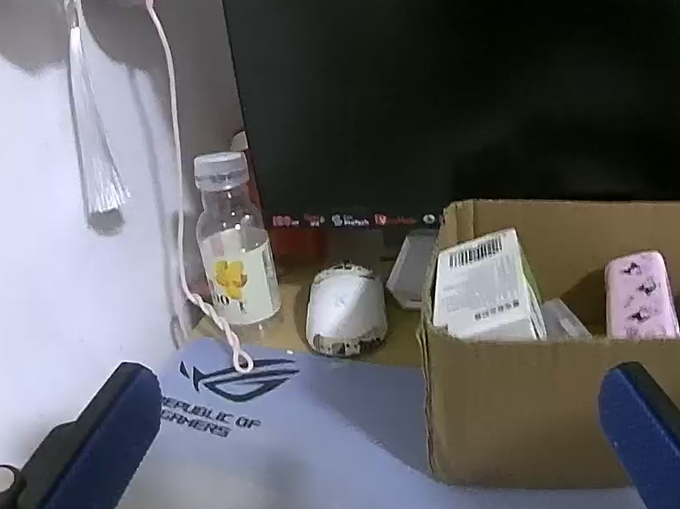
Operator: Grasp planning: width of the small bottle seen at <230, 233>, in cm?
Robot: Just about 5.4 cm.
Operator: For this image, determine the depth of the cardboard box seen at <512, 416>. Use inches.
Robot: Around 8.7 in.
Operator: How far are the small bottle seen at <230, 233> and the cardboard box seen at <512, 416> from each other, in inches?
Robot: Estimated: 9.7 in.
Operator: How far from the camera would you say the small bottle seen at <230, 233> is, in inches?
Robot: Close to 14.9 in.
